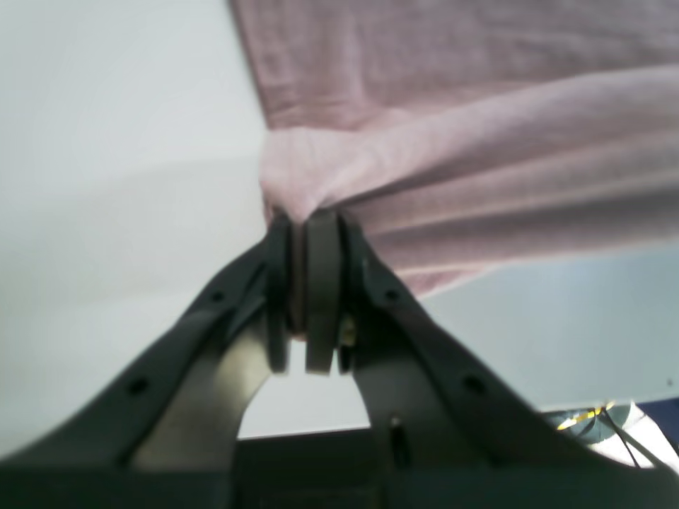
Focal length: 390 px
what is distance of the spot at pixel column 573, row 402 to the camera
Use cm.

I'd say 24 cm.

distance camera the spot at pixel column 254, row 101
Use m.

I'd say 0.22 m.

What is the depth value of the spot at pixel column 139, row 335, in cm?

Somewhere near 25 cm.

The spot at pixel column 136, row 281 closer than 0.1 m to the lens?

No.

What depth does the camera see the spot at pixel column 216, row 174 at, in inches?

Around 9 in.

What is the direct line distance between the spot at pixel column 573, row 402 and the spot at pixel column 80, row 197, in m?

Best guess: 0.34 m.

